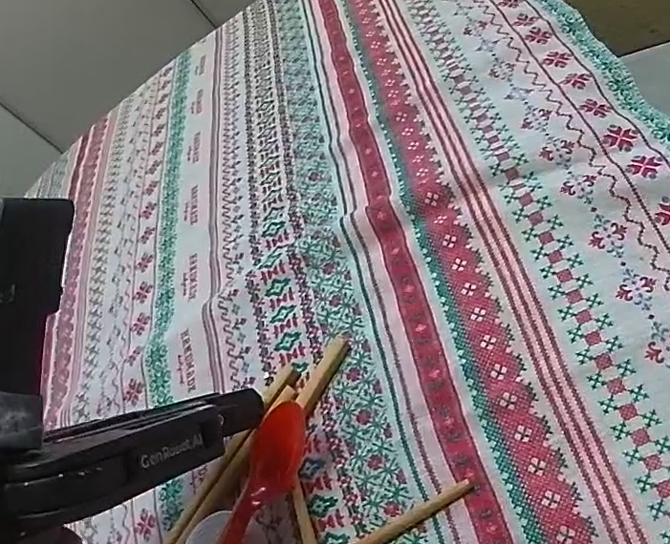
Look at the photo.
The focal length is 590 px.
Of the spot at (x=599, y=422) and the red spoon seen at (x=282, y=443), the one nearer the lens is the spot at (x=599, y=422).
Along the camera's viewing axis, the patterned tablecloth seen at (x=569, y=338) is 22.5 centimetres out.
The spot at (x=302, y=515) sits 23.7 centimetres from the camera.
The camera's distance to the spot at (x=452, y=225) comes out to 28.4 centimetres.
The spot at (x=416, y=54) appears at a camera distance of 38.8 centimetres.
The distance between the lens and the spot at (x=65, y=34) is 93.7 centimetres.
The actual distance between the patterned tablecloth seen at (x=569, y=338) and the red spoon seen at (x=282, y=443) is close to 12.8 centimetres.
